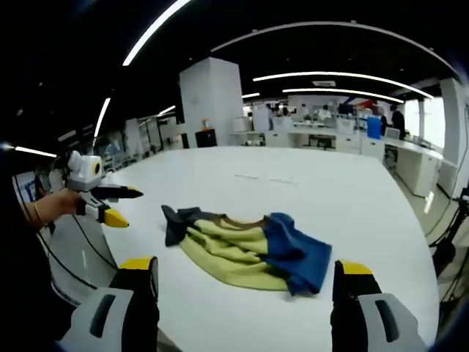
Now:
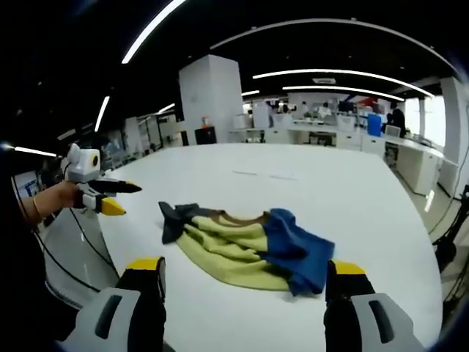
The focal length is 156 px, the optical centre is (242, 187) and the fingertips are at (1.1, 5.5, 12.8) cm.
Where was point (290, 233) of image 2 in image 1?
[289, 236]
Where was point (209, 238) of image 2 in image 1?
[211, 241]
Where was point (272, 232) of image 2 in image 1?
[272, 235]
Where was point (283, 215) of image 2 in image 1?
[283, 219]
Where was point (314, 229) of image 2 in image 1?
[312, 232]
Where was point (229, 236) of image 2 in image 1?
[231, 239]
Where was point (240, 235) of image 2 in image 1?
[241, 238]
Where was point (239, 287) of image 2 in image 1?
[240, 287]
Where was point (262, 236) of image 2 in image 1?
[262, 239]
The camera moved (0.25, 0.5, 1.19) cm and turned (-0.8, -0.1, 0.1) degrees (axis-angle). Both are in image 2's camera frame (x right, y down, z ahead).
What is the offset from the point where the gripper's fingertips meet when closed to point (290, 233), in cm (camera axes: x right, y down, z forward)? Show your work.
In image 1: (289, 236)
Lens distortion: small
Without the rotation = (289, 236) rotated by (0.8, 0.1, -0.1) degrees = (289, 234)
Shift in x = 289 - 290 = -1 px, too small to triangulate
Depth by eye ~ 25.1 cm
Right of the camera ~ 8.4 cm
Down from the camera ~ 7.9 cm
Offset = (right, down, depth) - fingertips = (8.4, 7.9, 25.1) - (1.1, 5.5, 12.8) = (7.3, 2.4, 12.3) cm
Is that point where the fingertips would close? no
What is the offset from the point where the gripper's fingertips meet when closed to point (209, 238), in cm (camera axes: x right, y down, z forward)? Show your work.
In image 1: (211, 241)
Lens distortion: small
Without the rotation = (211, 241) rotated by (0.8, 0.1, -0.1) degrees = (212, 239)
Shift in x = 212 - 209 = 3 px, too small to triangulate
Depth by eye ~ 28.9 cm
Right of the camera ~ -6.4 cm
Down from the camera ~ 10.0 cm
Offset = (right, down, depth) - fingertips = (-6.4, 10.0, 28.9) - (1.1, 5.5, 12.8) = (-7.5, 4.5, 16.1) cm
Is that point where the fingertips would close? no
